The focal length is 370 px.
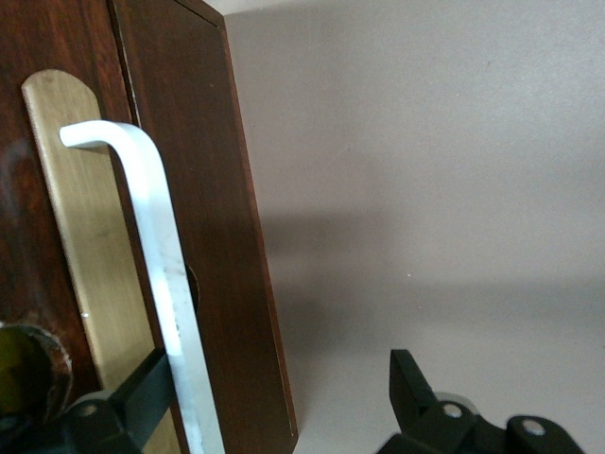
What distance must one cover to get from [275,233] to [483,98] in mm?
169

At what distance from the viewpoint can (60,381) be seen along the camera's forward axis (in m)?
0.127

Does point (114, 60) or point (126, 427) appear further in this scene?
point (114, 60)

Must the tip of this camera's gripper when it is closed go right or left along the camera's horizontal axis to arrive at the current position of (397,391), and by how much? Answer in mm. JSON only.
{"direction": "right", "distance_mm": 45}

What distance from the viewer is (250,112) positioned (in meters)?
0.274

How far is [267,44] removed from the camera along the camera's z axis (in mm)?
260

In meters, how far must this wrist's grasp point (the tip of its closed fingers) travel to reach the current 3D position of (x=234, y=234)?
0.111

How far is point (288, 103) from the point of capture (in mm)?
264

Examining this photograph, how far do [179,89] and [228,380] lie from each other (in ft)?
0.569

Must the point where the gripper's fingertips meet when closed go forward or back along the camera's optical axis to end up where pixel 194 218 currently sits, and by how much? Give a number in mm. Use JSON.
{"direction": "forward", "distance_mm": 43}

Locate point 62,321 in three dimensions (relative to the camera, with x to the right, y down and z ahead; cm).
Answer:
(-8.5, 3.2, 12.8)

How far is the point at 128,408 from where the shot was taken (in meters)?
0.114

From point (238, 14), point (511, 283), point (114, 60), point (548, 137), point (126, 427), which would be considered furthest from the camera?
point (238, 14)

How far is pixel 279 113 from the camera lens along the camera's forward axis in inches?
10.51

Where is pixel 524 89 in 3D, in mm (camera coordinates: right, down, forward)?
(131, -85, 218)

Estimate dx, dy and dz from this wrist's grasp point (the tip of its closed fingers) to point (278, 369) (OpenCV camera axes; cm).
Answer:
(-1.1, 4.9, 12.9)

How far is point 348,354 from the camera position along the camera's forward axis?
0.944ft

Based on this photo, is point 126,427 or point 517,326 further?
point 517,326

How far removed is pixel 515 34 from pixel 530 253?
0.438 feet

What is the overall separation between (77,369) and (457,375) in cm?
24.0

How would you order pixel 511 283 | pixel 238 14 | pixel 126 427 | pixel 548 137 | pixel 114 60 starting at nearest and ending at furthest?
pixel 126 427
pixel 114 60
pixel 548 137
pixel 511 283
pixel 238 14

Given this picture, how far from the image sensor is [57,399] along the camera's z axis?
4.93 inches

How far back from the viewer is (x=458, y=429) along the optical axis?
0.318ft

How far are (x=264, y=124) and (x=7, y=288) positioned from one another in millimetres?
197

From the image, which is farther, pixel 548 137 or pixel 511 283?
pixel 511 283

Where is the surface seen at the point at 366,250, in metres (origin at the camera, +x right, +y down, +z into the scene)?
(0.044, 0.014, 0.267)

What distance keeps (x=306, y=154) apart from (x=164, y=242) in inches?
6.17
